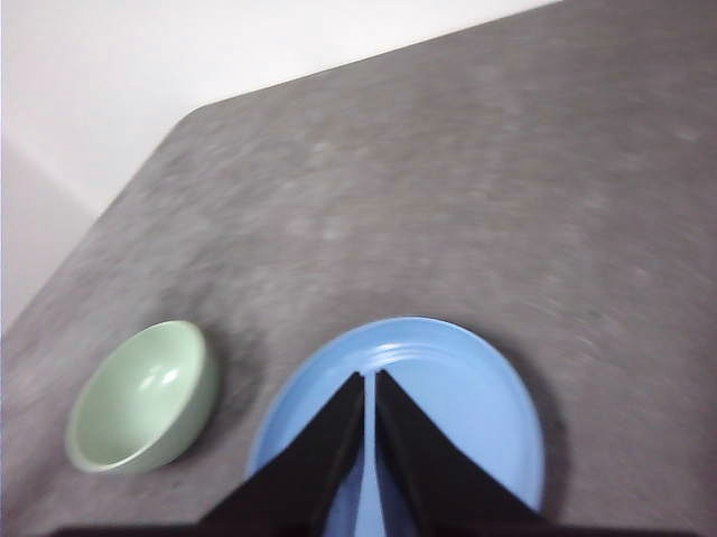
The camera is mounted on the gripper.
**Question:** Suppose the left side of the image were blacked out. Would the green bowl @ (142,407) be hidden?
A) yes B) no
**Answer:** A)

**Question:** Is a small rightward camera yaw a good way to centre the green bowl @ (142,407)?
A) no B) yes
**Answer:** A)

